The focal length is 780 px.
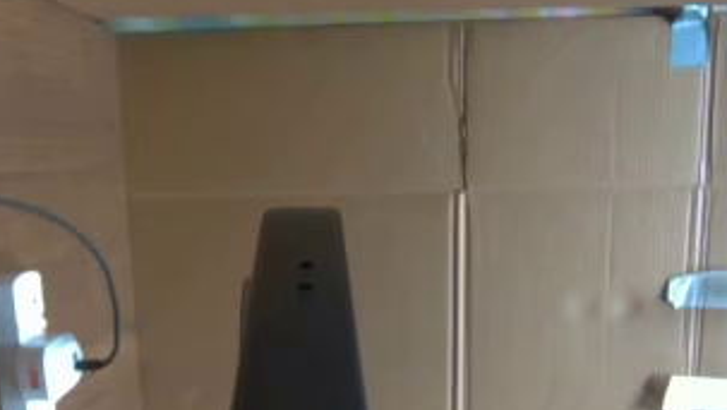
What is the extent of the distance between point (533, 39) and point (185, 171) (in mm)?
471

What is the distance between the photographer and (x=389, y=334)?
1038 millimetres

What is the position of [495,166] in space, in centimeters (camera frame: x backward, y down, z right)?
(-101.9, -4.7, 16.6)

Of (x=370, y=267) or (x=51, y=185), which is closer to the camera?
(x=51, y=185)

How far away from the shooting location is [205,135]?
1018 millimetres

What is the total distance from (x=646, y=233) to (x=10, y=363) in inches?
30.48

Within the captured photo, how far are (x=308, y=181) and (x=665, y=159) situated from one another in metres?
0.452

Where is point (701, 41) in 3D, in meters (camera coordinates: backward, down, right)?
(-1.008, -0.197, 0.413)

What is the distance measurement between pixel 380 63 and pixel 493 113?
0.156 meters

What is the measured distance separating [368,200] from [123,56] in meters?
0.366

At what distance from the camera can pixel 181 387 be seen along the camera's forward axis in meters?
1.046

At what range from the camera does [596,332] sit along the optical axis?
1036mm

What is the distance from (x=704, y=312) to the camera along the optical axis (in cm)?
103.3

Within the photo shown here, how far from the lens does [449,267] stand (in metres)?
1.030

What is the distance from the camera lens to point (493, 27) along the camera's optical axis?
1007mm

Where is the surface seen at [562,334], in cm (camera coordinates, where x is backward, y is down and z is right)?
(-103.6, 17.2, 26.1)

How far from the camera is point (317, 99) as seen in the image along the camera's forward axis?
101.4 cm

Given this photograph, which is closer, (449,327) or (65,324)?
(65,324)

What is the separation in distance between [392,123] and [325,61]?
116 millimetres

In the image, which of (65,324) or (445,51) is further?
(445,51)

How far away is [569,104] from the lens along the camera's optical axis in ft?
3.325
